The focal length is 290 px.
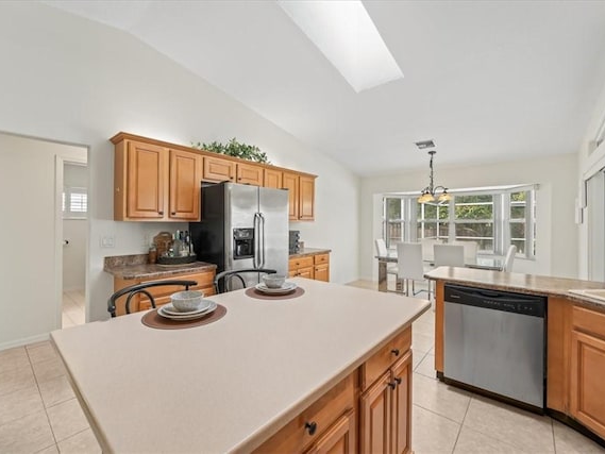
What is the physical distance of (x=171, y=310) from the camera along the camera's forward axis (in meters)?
1.20

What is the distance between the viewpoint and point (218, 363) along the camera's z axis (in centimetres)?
82

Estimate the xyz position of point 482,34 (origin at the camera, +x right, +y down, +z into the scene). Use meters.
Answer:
(1.50, -1.61, 2.44)

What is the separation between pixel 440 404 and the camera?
2.13 metres

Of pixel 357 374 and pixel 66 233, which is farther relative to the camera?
pixel 66 233

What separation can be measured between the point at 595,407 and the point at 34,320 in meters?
4.83

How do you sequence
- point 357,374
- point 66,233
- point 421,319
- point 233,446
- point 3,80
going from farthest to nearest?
point 66,233 → point 421,319 → point 3,80 → point 357,374 → point 233,446

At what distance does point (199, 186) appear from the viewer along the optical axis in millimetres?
3219

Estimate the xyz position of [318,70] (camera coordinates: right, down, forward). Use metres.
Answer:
(0.18, -1.78, 3.26)

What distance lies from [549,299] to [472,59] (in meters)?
2.19

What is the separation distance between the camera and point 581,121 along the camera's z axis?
355 cm

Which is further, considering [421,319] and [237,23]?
[421,319]

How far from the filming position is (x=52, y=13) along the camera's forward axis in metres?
2.57

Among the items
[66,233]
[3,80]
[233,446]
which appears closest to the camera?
[233,446]

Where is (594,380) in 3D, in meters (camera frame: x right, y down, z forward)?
(1.73, 0.91, 1.75)

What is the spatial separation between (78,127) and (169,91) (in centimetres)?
108

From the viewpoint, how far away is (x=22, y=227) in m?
3.00

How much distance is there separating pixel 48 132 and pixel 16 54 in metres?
0.66

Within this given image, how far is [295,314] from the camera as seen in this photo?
4.15 feet

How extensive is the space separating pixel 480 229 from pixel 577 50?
3.59 m

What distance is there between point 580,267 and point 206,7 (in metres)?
5.59

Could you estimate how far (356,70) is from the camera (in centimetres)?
344
